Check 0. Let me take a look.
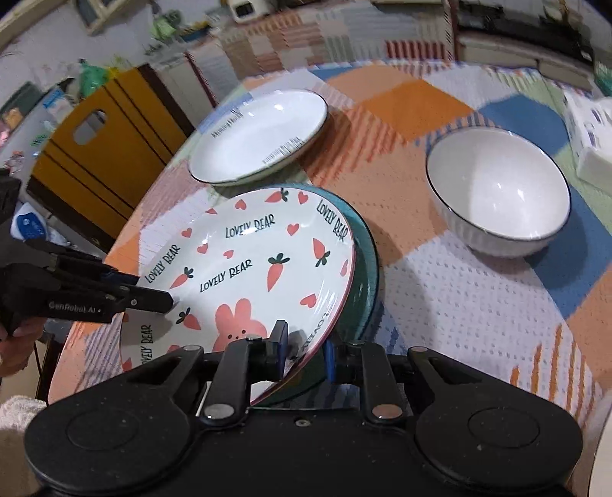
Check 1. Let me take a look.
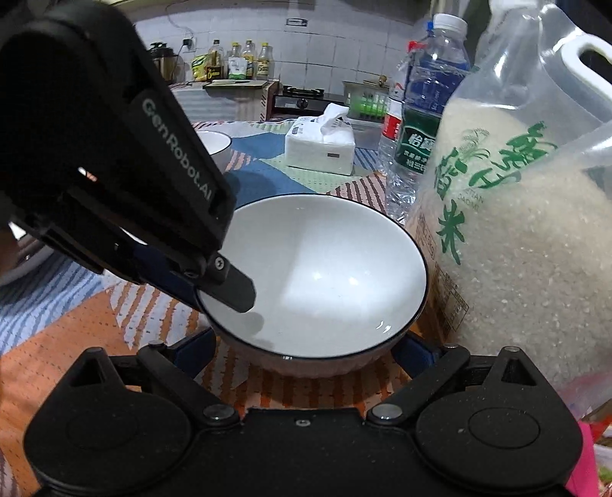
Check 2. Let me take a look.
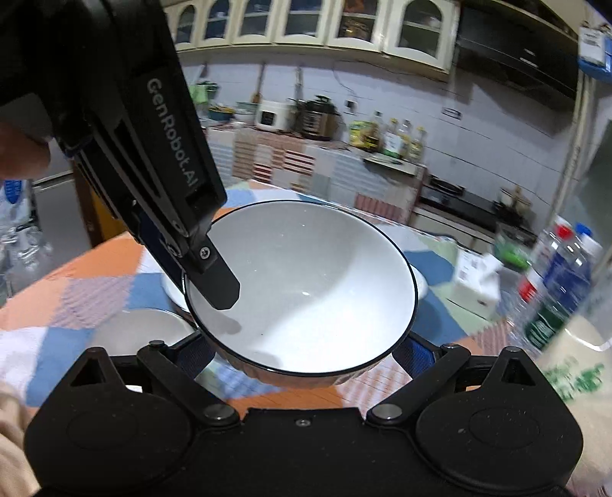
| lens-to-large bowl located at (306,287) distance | 0.179 m |
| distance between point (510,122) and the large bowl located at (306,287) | 1.889 m |
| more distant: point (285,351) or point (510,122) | point (510,122) |
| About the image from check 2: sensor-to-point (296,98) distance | 1.765 m |
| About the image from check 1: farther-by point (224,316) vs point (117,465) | 0.109 m |
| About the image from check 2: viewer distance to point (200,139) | 0.077 m |
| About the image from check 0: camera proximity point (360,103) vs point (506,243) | point (506,243) |
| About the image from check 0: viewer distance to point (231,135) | 0.401 m |
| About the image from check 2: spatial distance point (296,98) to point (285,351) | 2.034 m |
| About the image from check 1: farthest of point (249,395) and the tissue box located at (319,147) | the tissue box located at (319,147) |
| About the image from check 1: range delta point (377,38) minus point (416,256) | 1.124 m |
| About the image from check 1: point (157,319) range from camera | 0.176 m |
